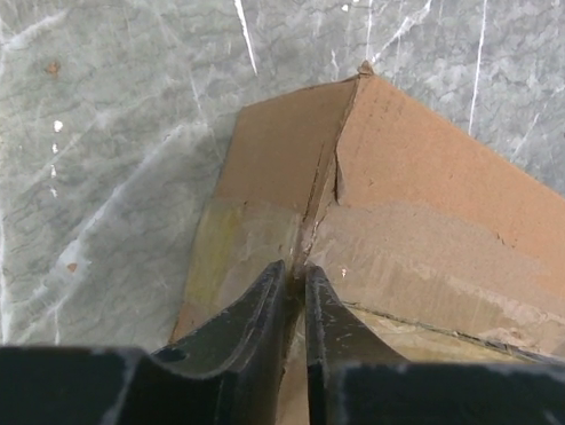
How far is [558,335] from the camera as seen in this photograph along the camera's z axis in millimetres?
222

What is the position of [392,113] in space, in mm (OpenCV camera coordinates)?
(39, -35, 157)

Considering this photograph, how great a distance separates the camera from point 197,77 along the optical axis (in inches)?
9.09

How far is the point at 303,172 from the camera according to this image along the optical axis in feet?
0.52

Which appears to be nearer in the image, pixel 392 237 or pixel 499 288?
pixel 392 237

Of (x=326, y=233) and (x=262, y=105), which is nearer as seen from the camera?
(x=326, y=233)

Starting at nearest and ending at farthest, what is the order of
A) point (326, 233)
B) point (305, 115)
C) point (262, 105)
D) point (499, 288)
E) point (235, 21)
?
1. point (326, 233)
2. point (305, 115)
3. point (499, 288)
4. point (262, 105)
5. point (235, 21)

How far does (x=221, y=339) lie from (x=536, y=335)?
0.19 meters

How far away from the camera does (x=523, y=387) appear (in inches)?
1.22

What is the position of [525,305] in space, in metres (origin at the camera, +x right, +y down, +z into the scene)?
(0.116, 0.044, 0.205)

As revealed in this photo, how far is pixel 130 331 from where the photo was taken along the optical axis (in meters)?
0.23

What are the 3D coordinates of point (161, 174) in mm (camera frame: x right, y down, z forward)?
(-59, -19, 226)

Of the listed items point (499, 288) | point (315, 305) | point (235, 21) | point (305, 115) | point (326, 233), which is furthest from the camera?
point (235, 21)

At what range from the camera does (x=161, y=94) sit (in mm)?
224

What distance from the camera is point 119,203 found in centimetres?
21.8

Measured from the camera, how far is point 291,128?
178 mm

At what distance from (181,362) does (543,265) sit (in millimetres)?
200

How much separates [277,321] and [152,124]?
6.17 inches

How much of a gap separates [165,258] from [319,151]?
11.4cm

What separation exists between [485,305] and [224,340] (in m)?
0.15

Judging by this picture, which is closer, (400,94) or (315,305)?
(315,305)

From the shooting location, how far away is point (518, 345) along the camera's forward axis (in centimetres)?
20.6

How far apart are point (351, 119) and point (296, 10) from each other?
13.5cm
